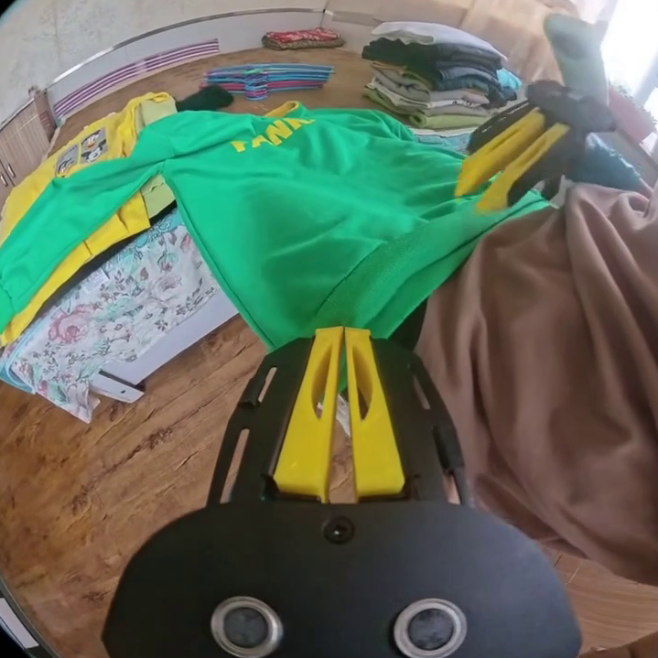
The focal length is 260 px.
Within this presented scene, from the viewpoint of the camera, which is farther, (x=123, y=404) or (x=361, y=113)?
(x=123, y=404)

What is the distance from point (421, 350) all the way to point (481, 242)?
102mm

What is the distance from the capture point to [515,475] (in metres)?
0.121

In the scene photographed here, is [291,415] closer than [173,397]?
Yes

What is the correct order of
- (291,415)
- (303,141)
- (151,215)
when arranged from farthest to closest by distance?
(303,141) > (151,215) > (291,415)

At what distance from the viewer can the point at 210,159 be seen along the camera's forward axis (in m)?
0.349

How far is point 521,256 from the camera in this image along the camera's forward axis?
14.8 centimetres

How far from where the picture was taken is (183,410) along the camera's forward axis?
0.705 meters

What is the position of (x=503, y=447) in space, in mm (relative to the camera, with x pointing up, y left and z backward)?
(-74, -107, -127)

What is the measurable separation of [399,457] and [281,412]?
39 millimetres

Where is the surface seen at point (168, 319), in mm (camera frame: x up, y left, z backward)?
(20, 364, -525)

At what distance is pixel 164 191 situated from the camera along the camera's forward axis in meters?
0.334

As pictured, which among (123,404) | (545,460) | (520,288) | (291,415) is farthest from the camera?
(123,404)

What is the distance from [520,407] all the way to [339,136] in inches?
20.53

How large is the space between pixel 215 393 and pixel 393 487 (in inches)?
30.86

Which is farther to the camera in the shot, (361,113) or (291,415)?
(361,113)

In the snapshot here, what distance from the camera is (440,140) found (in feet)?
1.989

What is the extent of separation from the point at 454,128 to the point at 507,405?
3.033ft

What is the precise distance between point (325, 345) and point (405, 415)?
1.78 inches

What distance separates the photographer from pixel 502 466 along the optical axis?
13.2 centimetres

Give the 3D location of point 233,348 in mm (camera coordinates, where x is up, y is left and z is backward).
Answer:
(-61, 306, -798)

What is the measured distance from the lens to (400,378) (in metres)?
0.089

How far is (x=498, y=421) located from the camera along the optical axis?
133mm
